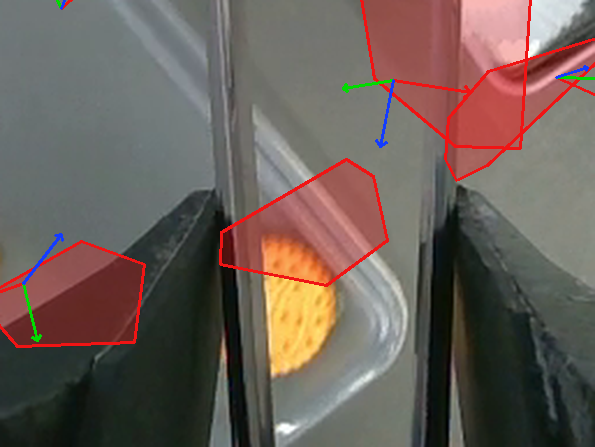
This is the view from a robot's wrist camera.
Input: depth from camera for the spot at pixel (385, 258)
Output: 33.1 centimetres or so.
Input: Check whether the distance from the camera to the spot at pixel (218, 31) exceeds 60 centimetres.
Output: No
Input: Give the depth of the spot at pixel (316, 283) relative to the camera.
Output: Close to 32.3 centimetres.
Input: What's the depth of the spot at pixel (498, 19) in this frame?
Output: 28.1 centimetres.
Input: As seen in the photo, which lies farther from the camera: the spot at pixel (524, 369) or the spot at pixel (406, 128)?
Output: The spot at pixel (406, 128) is more distant.
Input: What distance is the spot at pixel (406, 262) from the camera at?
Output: Close to 33.1 centimetres.
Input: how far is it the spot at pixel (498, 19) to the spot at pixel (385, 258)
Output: About 9.7 centimetres.
